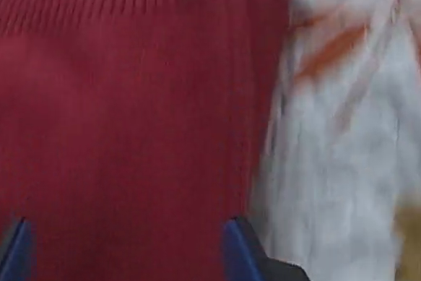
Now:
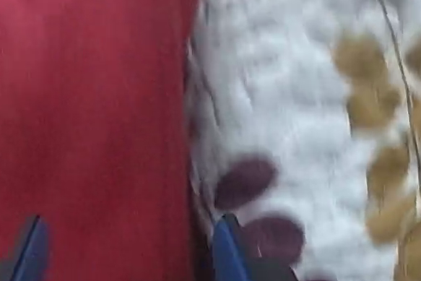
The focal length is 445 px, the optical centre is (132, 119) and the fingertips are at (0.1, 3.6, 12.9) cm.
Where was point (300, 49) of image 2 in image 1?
[364, 203]
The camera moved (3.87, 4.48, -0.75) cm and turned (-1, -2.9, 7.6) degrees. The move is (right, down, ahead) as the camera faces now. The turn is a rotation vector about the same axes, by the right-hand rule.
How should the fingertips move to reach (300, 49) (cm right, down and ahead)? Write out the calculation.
In image 1: (364, 203)
Lens distortion: too large to triangulate
Depth by eye: about 15.9 cm
Right of the camera: about 6.4 cm
Down from the camera: about -2.6 cm
From the fingertips = (right, down, depth) - fingertips = (6.4, -2.6, 15.9) - (0.1, 3.6, 12.9) = (6.3, -6.2, 3.0) cm
Between the fingers? no
